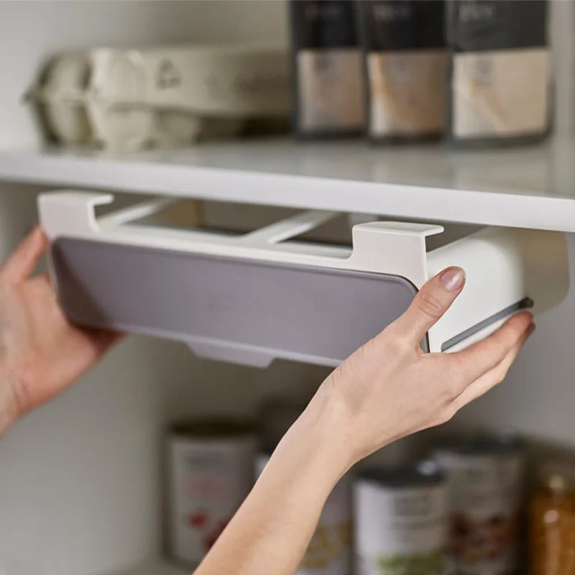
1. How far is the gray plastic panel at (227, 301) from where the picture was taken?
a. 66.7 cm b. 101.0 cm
b
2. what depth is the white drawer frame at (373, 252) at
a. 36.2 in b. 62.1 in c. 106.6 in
a
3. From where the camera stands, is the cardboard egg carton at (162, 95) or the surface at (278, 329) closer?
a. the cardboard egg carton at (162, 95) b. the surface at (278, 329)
b
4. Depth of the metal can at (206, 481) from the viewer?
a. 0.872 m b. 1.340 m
b
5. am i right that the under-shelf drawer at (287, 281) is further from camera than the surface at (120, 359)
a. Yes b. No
b
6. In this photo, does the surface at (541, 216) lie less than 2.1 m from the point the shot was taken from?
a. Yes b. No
a
